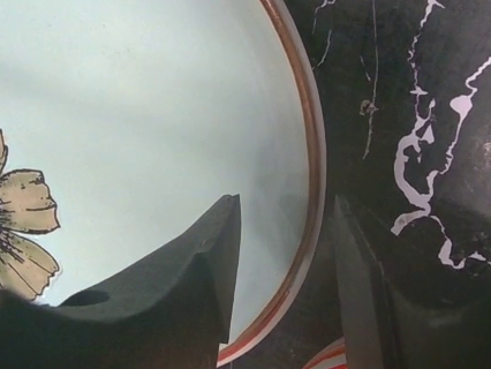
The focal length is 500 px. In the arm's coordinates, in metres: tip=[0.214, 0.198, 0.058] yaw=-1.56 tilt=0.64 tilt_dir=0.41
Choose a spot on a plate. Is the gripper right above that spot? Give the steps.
Plate: pixel (70, 88)
Going straight down, the gripper lands at: (277, 185)
Gap right in the picture ≈ -0.082 m
Gap up in the picture ≈ 0.026 m
Picture right, in the arm's axes = (cos(yaw), sin(yaw)) = (cos(-1.56), sin(-1.56)) = (0.011, -1.000)
Picture up, in the arm's axes = (-sin(yaw), cos(yaw)) = (1.000, 0.011)
Move = gap right × picture right + gap up × picture up = -0.082 × (0.011, -1.000) + 0.026 × (1.000, 0.011) = (0.025, 0.082) m
Goal = tip + move = (0.214, 0.198) + (0.025, 0.082) = (0.239, 0.280) m
Distance to move = √(0.025² + 0.082²) = 0.086 m
Lined up (within 0.02 m)? 0.086 ≥ 0.02, so no
